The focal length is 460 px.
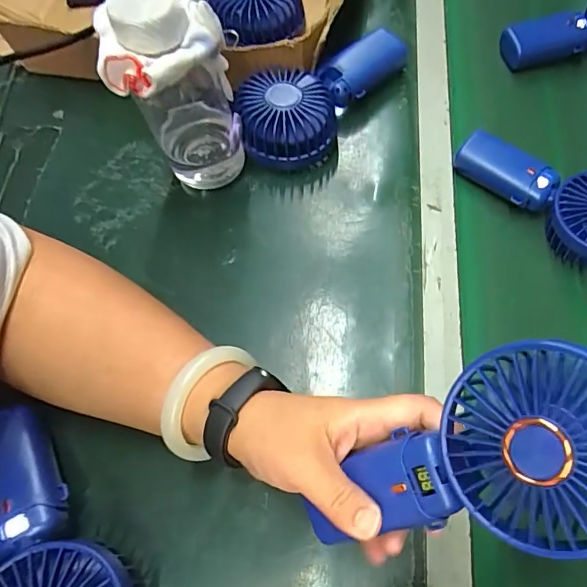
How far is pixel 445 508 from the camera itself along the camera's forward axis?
20.4 centimetres

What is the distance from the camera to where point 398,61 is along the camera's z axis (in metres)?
0.463

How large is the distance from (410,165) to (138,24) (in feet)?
0.738

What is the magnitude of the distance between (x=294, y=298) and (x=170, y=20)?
200 millimetres

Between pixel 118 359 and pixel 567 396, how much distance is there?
256mm

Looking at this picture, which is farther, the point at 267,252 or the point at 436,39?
the point at 436,39

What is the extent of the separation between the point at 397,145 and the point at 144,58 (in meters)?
0.210

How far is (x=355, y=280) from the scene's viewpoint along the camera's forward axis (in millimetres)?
383

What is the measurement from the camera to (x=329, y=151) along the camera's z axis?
43.0 cm

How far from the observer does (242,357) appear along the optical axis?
30.9 centimetres

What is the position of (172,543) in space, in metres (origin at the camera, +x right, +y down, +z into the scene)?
(-0.077, 0.168, 0.313)

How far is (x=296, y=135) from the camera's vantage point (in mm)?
406

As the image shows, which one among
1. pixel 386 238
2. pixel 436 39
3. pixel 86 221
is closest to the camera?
pixel 386 238

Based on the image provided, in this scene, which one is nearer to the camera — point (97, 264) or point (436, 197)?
point (97, 264)

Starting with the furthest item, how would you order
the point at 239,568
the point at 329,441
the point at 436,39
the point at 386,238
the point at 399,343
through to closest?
the point at 436,39 > the point at 386,238 > the point at 399,343 > the point at 239,568 > the point at 329,441

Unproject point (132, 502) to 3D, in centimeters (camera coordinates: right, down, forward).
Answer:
(-10.7, 14.6, 33.1)

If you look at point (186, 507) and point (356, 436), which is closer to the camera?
point (356, 436)

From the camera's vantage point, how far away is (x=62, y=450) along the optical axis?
1.157 ft

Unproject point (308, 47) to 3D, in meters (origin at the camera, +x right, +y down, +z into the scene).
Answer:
(0.020, -0.218, 0.434)

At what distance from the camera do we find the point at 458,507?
7.93 inches

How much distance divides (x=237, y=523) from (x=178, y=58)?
1.018 feet

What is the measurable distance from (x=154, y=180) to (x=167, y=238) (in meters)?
0.059

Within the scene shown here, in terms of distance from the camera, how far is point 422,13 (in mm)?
577
